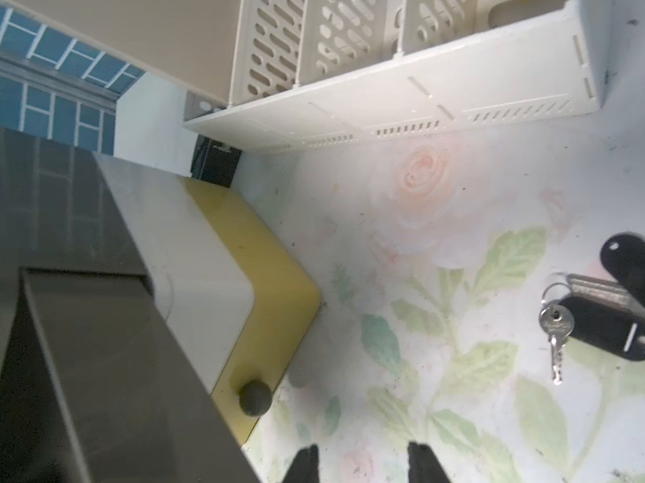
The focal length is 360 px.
(1) Which one is more distant from the lens: the spot at (x=362, y=427) or the spot at (x=277, y=35)? Answer in a sentence.
Solution: The farther one is the spot at (x=277, y=35).
(2) nearer the camera? the spot at (x=486, y=127) or the spot at (x=324, y=465)
Answer in a sentence.
Solution: I'd say the spot at (x=486, y=127).
(3) I want to know how far the spot at (x=462, y=363) is from the camera. Tell me briefly.
Solution: Close to 9.4 inches.
(4) Find the depth of the spot at (x=159, y=339). Tell me briefly.
Solution: Somewhere near 7.6 inches.
(5) Give the depth of the spot at (x=253, y=32) relative to the camera. Answer in a sentence.
Solution: It's roughly 12.4 inches from the lens.
(6) Kindly provide the distance between the spot at (x=462, y=363) and the spot at (x=159, y=339). Tell me briefly.
Solution: Roughly 7.4 inches.
